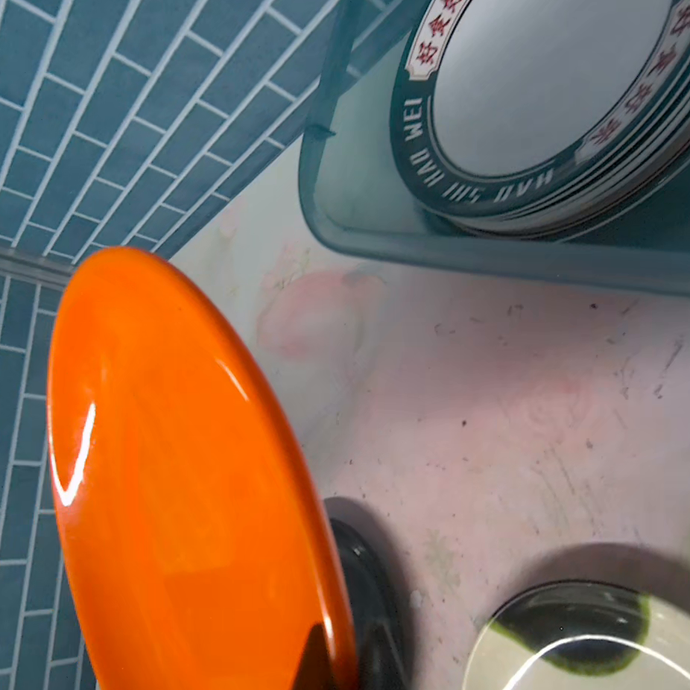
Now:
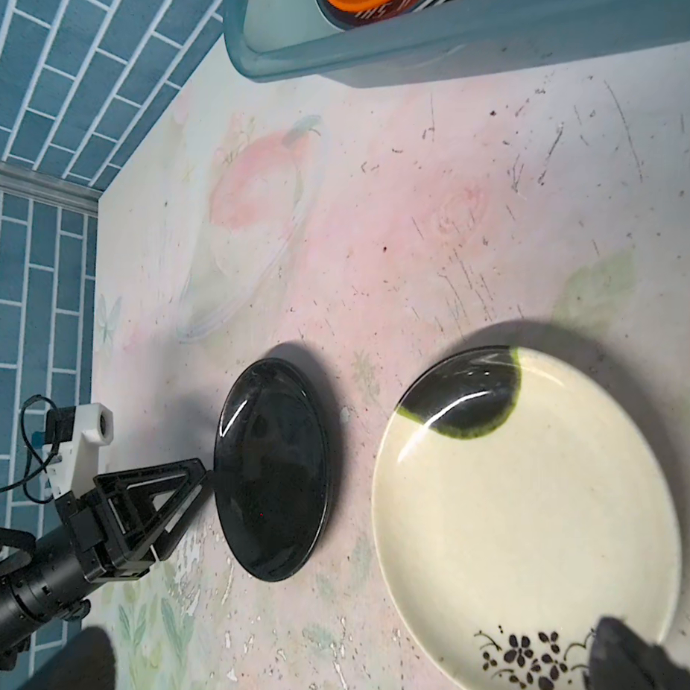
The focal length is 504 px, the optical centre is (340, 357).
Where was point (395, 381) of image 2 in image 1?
[479, 577]
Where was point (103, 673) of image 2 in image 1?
on the gripper
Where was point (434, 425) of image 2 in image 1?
[542, 656]
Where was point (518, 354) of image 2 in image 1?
[650, 604]
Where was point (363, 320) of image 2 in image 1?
[438, 498]
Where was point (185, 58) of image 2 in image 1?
[234, 174]
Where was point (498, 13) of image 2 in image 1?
[655, 275]
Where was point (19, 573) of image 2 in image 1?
moved
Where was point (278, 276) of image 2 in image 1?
[335, 422]
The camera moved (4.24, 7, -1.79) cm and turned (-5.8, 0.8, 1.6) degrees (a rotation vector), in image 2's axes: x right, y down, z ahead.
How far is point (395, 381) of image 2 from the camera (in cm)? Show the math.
Same point in image 1: (479, 577)
Lens distortion: small, but non-square pixels can throw off triangulation
Estimated depth ~ 31.0 cm
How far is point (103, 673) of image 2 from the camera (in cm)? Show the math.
Same point in image 1: it moves with the camera, so can't triangulate
Estimated depth ~ 8.6 cm
